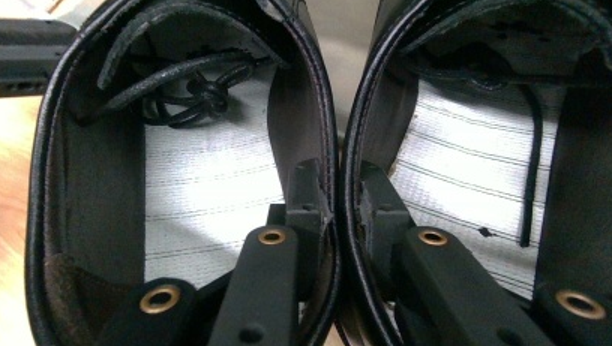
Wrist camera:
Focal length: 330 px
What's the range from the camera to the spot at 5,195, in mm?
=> 246 millimeters or so.
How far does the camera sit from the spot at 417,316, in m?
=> About 0.07 meters.
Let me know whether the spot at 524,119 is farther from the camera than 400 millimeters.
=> no
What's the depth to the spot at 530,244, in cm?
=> 19 centimeters or so.
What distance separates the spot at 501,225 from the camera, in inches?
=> It's roughly 8 inches from the lens.
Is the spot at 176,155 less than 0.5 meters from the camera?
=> yes
